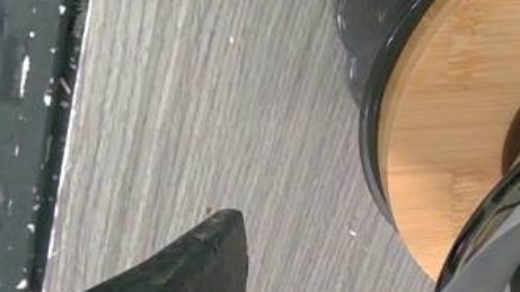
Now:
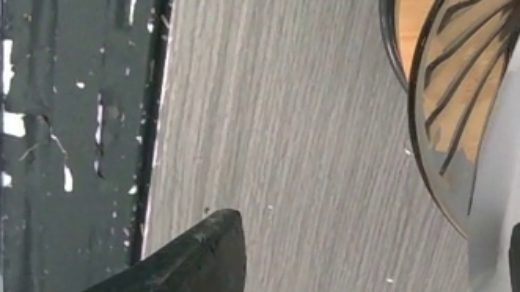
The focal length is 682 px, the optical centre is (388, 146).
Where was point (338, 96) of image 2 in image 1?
[277, 175]
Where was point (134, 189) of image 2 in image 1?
[23, 283]
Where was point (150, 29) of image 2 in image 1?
[46, 101]
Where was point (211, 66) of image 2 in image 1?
[124, 144]
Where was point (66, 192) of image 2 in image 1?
out of view
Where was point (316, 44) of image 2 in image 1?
[254, 119]
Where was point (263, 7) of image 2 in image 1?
[191, 77]
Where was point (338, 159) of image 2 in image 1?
[274, 242]
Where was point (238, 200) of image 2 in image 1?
hidden
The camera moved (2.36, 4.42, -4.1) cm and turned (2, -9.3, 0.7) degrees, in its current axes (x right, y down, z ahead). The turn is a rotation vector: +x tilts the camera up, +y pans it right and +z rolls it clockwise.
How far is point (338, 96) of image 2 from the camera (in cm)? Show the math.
In image 1: (277, 175)
Lens distortion: small
Corrected for the turn = (277, 175) rotated by (-2, 9.3, -0.7) degrees = (389, 199)
Disparity in y = 199 - 96 = 103 px
Pixels from centre = 199 - 146 = 53 px
Depth = (focal length · move down - pixels from centre · move ahead) / disparity = (682 · 4.42 - 53 · (-4.1)) / 103 = (3014.44 - (-217.3)) / 103 = 3231.74 / 103 = 31.4 cm
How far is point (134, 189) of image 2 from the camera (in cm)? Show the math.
In image 1: (23, 283)
Lens distortion: small
Corrected for the turn = (23, 283) rotated by (-2, 9.3, -0.7) degrees = (155, 301)
Disparity in y = 301 - 189 = 112 px
Pixels from centre = 301 - 146 = 155 px
Depth = (focal length · move down - pixels from centre · move ahead) / disparity = (682 · 4.42 - 155 · (-4.1)) / 112 = (3014.44 - (-635.5)) / 112 = 3649.94 / 112 = 32.6 cm
